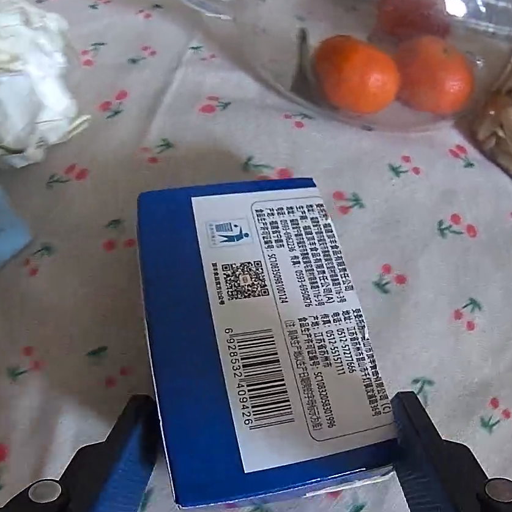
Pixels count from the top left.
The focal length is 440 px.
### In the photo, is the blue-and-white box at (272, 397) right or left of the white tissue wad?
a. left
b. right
b. right

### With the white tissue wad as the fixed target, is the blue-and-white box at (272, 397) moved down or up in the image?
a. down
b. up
b. up

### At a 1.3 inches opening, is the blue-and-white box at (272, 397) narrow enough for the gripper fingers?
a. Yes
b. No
b. No

